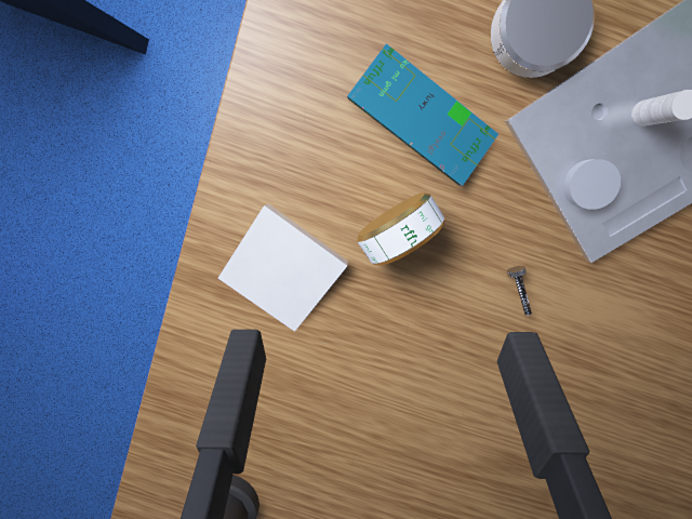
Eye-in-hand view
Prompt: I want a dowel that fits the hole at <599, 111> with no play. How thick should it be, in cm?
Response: 1.6 cm.

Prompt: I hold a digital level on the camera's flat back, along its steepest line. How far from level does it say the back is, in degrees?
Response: 13°.

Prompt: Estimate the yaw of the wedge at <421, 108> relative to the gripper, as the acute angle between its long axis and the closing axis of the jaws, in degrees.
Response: 36°.

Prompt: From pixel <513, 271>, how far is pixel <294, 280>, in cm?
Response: 23.8 cm.

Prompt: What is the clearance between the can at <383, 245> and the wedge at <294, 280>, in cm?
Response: 2.9 cm.

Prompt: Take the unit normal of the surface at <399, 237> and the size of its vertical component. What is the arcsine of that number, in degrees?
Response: 84°.

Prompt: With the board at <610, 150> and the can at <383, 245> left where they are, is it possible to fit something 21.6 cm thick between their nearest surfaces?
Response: No.

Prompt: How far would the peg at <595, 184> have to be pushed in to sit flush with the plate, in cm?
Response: 1.3 cm.

